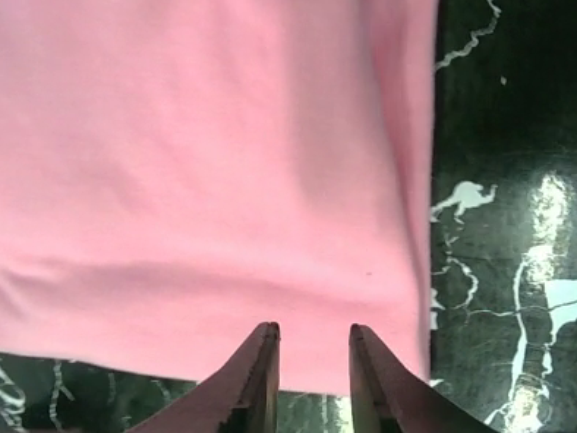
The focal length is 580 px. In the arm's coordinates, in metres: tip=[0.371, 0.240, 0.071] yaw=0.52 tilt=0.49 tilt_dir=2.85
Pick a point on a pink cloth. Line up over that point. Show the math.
Pink cloth: at (139, 125)
Going straight down, the gripper lands at: (362, 257)
Gap right in the picture ≈ -0.070 m
Gap up in the picture ≈ 0.040 m
Picture right, in the arm's axes = (cos(yaw), sin(yaw)) = (cos(0.52), sin(0.52)) = (0.868, 0.497)
Picture up, in the arm's axes = (-sin(yaw), cos(yaw)) = (-0.497, 0.868)
Move = gap right · picture right + gap up · picture up = -0.070 · (0.868, 0.497) + 0.040 · (-0.497, 0.868) = (-0.081, 0.000) m
Target = tip + move = (0.371, 0.240) + (-0.081, 0.000) = (0.290, 0.240) m
Distance to move = √((-0.081)² + 0.000²) = 0.081 m
Already lined up (within 0.02 m)? 0.081 ≥ 0.02, so no
